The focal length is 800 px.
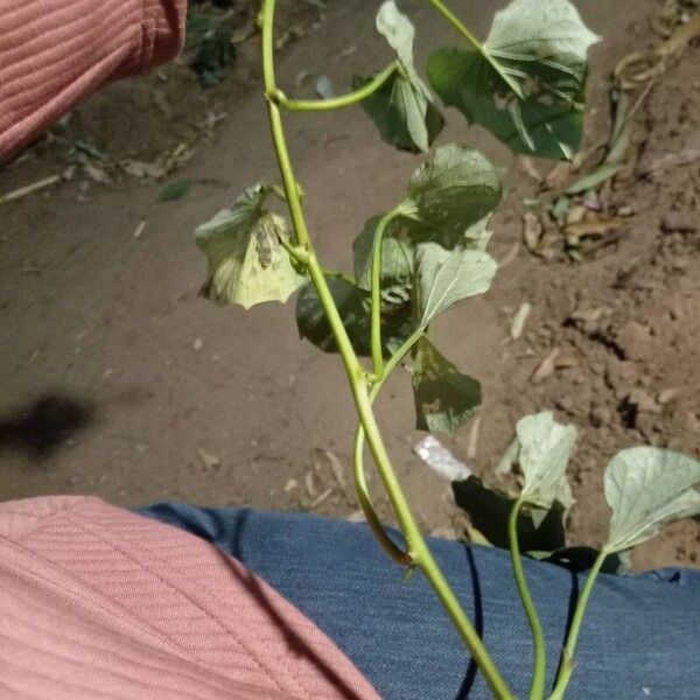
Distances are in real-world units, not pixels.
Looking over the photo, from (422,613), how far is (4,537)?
353mm

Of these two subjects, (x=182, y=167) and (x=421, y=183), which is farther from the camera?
(x=182, y=167)

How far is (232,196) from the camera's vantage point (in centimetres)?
209

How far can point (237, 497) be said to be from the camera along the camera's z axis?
1587mm

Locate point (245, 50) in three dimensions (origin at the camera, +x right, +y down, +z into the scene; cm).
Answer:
(-33, -93, 248)

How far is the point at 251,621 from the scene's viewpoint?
54 centimetres

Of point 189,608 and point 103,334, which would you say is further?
point 103,334

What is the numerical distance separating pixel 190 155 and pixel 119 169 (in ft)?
0.81

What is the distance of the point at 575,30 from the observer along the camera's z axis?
18.5 inches

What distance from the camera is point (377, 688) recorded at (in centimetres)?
62

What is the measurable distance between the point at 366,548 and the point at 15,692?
0.44 metres

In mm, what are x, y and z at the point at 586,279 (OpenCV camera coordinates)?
(449, -134, 1516)

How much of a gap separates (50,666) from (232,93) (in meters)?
2.22

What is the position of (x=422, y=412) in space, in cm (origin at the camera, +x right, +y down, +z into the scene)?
(5, 4, 52)

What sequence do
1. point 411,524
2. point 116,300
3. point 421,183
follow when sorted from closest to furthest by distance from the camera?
point 411,524
point 421,183
point 116,300

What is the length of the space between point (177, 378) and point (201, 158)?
760 millimetres

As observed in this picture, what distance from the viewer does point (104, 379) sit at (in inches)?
73.3

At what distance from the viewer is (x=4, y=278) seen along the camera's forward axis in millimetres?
2223

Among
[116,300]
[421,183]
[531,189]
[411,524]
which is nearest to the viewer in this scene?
[411,524]

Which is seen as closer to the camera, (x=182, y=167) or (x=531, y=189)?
(x=531, y=189)

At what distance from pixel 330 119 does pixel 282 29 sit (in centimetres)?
53

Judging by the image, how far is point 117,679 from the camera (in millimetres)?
398

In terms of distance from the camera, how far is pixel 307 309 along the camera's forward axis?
54 cm
